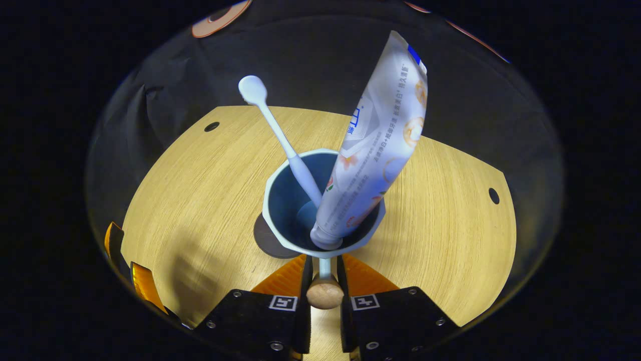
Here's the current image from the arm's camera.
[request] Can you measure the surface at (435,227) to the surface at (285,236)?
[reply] 0.224 m
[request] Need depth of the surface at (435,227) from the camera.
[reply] 0.196 m
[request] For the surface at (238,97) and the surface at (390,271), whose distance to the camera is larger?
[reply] the surface at (238,97)
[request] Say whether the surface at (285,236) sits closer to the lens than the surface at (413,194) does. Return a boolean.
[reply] true
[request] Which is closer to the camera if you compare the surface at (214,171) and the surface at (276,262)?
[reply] the surface at (276,262)
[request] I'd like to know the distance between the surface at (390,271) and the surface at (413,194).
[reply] 0.141 m
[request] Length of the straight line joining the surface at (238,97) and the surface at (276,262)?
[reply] 0.491 m
